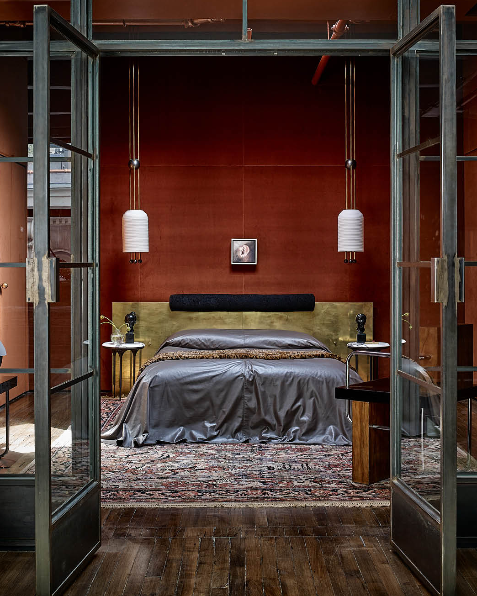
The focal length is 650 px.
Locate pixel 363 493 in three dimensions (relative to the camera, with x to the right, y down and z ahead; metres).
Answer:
(0.69, 1.07, 3.56)

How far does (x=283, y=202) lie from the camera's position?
665 centimetres

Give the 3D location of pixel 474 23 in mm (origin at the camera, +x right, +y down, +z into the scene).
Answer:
(1006, -1168, 2768)

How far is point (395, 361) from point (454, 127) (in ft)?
3.37

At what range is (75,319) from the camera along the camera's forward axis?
8.79 feet

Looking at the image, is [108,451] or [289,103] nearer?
[108,451]

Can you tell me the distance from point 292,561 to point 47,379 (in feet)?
4.11

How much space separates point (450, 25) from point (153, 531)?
244cm

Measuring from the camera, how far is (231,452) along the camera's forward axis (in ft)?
14.8

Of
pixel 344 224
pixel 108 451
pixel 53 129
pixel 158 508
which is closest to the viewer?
pixel 53 129

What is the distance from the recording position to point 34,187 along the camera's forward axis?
7.47 ft

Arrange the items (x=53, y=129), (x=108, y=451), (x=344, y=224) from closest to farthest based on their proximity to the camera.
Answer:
(x=53, y=129) < (x=108, y=451) < (x=344, y=224)

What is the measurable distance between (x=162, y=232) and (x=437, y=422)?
4.66 m

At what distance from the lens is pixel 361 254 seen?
6.72m

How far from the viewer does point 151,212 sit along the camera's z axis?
6.69 m

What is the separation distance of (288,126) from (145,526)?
4.66 metres

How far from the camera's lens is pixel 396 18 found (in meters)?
2.83

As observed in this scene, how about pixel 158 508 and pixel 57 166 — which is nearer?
pixel 57 166

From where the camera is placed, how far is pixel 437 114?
7.71 feet

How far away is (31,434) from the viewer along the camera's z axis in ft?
8.39

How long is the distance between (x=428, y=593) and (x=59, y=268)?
1782 mm

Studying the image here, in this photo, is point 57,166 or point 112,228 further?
point 112,228

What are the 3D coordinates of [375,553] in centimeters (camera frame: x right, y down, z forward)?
(58, 107, 273)
